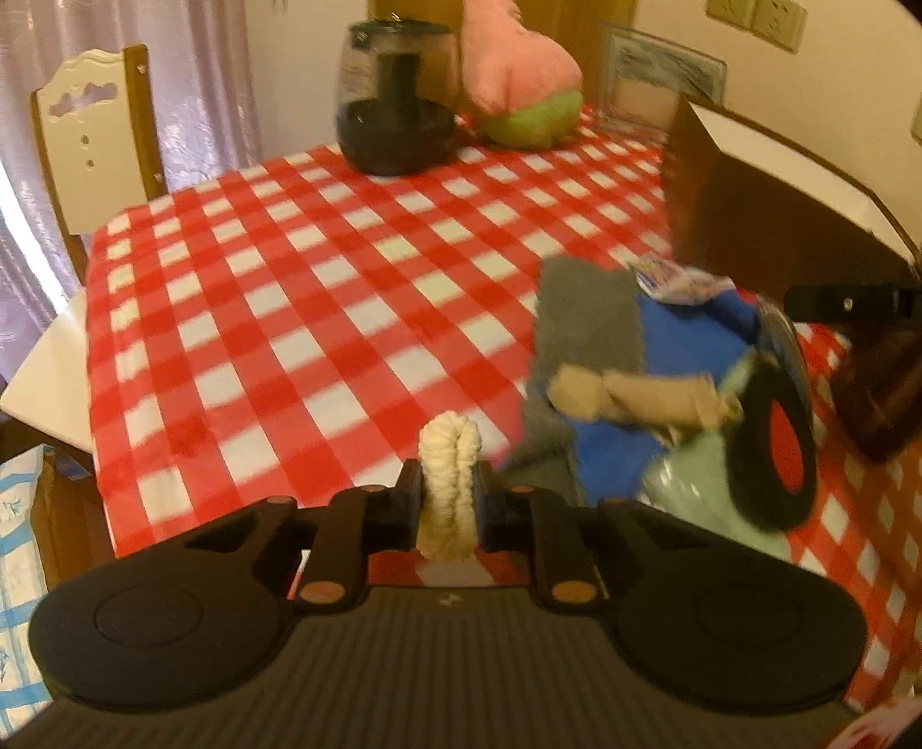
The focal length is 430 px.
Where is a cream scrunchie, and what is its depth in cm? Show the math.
Location: (449, 441)
Edges: (447, 561), (450, 411)
Span in the image = sqrt((450 - 447)**2 + (561 - 411)**2) = 150 px
Actual span ~ 5.4 cm
Distance from the camera = focal length * actual span / span in the image = 430 * 5.4 / 150 = 15.5 cm
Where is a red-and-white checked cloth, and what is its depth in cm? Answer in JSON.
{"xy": [283, 318], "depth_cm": 27.4}
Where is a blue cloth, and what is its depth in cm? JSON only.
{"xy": [699, 339], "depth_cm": 27.8}
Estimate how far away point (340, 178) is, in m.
0.40
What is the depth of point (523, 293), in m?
0.31
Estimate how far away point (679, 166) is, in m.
0.38
